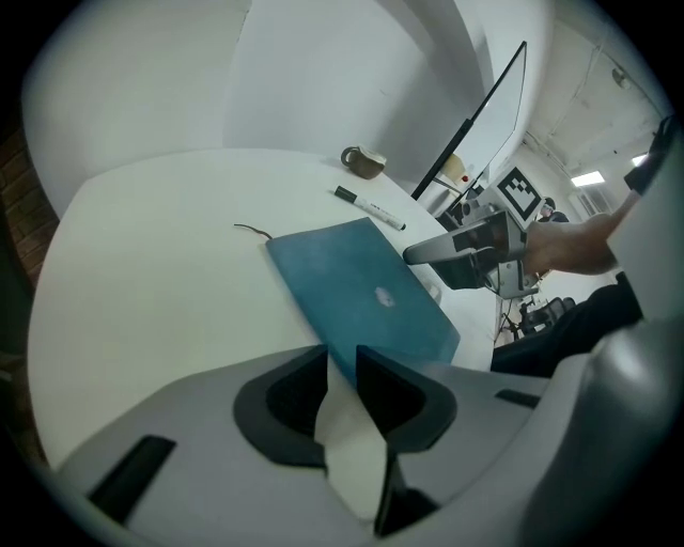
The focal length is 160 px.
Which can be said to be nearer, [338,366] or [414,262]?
[338,366]

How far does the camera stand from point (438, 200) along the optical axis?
2.196m

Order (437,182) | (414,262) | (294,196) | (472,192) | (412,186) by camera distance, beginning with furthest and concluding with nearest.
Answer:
1. (472,192)
2. (412,186)
3. (437,182)
4. (294,196)
5. (414,262)

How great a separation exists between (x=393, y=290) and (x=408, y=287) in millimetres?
27

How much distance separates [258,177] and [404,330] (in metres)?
0.301

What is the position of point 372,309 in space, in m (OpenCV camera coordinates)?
(0.031, 0.039, 0.153)

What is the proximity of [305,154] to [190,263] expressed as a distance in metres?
0.387

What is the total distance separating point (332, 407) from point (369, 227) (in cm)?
22.3

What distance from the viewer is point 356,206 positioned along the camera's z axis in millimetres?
282

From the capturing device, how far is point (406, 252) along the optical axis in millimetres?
195

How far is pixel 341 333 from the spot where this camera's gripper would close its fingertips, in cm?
1.9

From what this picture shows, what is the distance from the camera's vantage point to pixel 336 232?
0.200m

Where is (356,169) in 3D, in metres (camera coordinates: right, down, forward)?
(0.042, -0.266, 0.385)

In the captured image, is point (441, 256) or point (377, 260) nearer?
point (441, 256)

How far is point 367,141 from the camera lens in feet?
2.153

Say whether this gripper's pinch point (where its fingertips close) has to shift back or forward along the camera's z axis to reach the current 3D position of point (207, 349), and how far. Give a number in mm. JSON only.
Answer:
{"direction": "back", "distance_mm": 23}

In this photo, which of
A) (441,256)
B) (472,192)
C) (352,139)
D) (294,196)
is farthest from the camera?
(472,192)

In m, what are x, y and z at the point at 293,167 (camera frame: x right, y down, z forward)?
(-0.097, -0.210, 0.291)

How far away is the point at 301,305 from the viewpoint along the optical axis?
0.434 ft

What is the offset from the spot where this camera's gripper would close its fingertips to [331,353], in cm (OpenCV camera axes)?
(-1.5, 1.3, 0.8)

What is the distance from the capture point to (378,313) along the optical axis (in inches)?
6.01

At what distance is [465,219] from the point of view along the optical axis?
0.643 feet

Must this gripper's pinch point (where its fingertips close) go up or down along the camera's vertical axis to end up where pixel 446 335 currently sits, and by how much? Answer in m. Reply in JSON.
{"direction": "down", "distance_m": 0.030}

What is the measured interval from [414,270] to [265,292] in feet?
0.677

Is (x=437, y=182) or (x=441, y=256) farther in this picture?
(x=437, y=182)

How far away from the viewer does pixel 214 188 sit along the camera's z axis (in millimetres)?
174

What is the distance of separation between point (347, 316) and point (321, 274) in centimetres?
4.8
